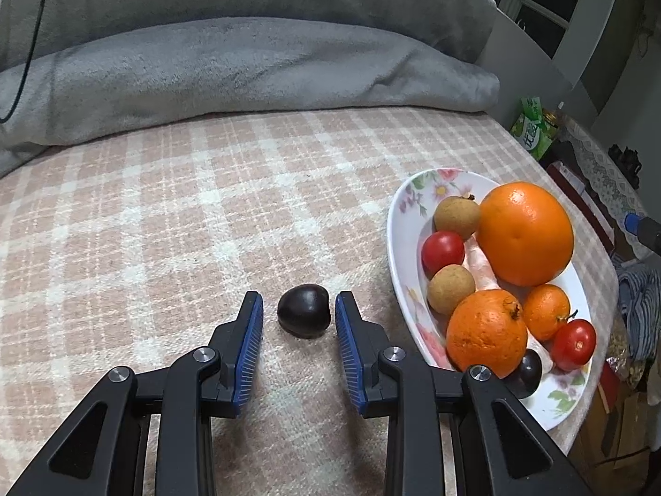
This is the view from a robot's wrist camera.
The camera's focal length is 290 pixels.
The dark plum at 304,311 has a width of 0.023 m.
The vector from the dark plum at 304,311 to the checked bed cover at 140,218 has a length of 0.103 m.
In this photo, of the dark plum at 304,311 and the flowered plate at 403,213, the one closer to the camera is the dark plum.
